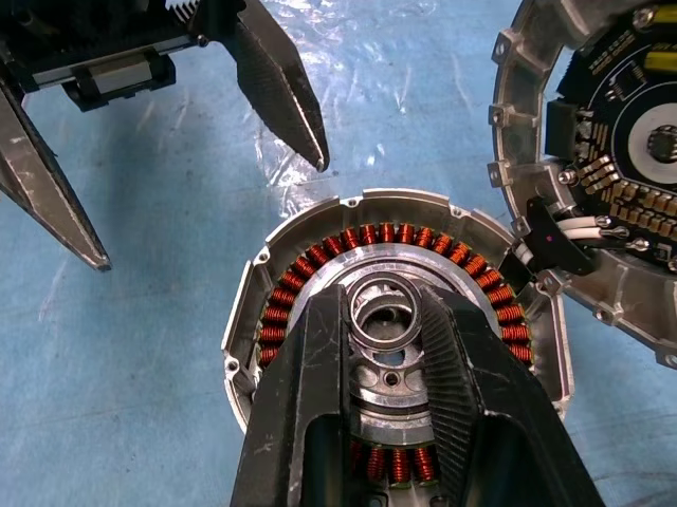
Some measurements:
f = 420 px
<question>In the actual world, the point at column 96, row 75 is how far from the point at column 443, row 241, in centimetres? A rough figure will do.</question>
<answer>12</answer>
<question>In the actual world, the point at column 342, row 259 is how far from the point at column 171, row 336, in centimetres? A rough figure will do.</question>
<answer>7</answer>
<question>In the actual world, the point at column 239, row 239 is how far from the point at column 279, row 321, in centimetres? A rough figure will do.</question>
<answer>7</answer>
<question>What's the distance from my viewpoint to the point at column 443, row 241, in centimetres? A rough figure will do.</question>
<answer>12</answer>
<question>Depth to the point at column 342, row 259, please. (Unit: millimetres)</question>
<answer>121</answer>
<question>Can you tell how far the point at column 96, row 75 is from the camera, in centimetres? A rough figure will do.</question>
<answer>12</answer>
